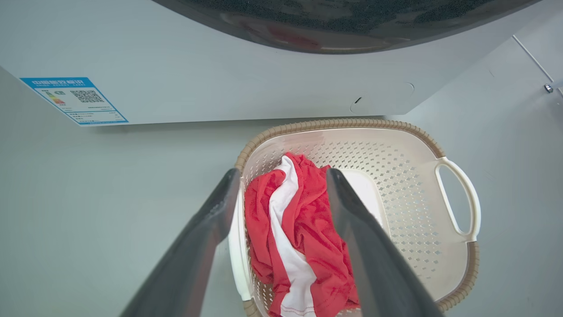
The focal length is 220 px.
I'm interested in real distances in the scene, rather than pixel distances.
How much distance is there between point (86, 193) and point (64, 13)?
23.9 centimetres

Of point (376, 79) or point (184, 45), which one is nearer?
point (184, 45)

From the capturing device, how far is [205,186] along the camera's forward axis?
1.142 ft

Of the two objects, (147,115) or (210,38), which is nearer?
(210,38)

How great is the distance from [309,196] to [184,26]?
230 millimetres

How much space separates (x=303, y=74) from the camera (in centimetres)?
28.7

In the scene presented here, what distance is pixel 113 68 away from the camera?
0.760 ft

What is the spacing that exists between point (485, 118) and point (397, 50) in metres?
0.585

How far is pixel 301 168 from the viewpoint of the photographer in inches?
12.26

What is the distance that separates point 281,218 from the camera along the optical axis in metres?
0.265

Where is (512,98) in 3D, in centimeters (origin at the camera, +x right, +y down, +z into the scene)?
(78.7, -20.5, 70.6)

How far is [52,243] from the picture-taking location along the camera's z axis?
270 mm

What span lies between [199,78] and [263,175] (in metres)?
0.142

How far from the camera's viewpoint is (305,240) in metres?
0.251

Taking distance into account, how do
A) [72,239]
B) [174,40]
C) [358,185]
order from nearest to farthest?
[174,40] → [72,239] → [358,185]

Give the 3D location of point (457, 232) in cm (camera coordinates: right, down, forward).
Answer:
(23.3, 9.7, 27.5)

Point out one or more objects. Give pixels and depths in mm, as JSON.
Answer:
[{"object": "blue-edged sticker", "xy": [73, 100], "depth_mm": 267}]

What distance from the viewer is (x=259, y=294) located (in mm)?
237
